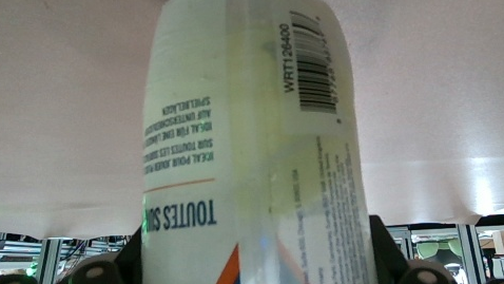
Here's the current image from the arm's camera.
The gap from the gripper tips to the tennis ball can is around 6.8 cm.
